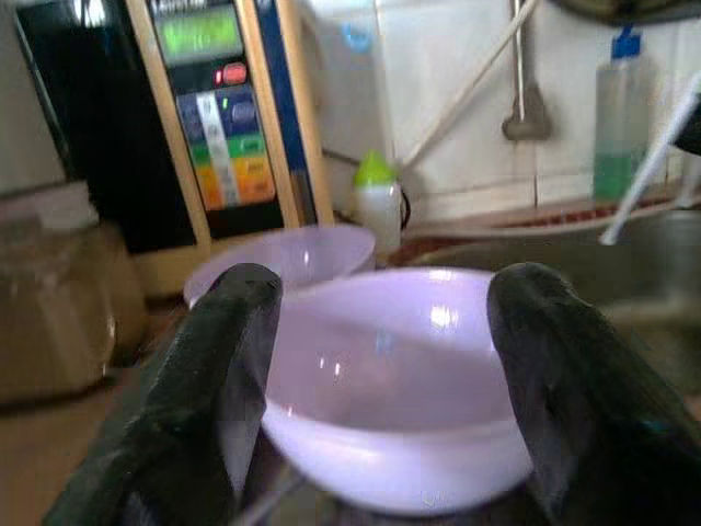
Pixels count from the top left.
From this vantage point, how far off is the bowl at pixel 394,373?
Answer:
9.8in
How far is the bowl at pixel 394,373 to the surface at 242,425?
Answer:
7.3in
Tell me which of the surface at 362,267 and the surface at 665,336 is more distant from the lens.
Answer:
The surface at 665,336
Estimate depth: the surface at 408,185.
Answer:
23.0in
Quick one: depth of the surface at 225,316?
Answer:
3.0in
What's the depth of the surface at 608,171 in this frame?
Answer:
22.1in
